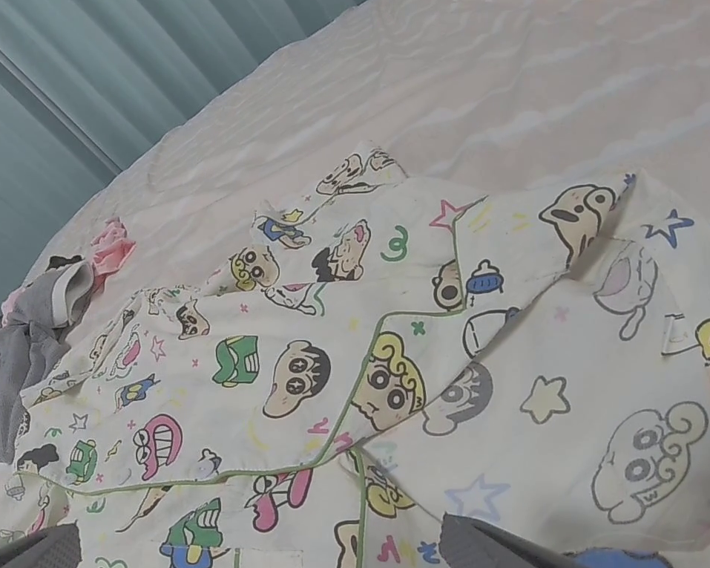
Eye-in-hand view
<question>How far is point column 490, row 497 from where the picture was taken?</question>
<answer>Depth: 144 millimetres.</answer>
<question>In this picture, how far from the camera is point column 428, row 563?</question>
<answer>Somewhere near 130 millimetres.</answer>
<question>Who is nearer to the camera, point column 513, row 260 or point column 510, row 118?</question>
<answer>Point column 513, row 260, it seems.</answer>
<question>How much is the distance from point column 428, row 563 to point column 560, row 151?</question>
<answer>I get 260 millimetres.</answer>
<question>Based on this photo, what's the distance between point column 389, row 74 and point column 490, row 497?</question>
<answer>Straight line: 492 millimetres.</answer>
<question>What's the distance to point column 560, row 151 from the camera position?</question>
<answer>About 258 millimetres from the camera.</answer>
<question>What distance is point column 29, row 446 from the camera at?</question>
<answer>265 millimetres, roughly.</answer>
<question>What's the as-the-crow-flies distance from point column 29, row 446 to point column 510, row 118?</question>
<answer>Estimated: 529 millimetres.</answer>
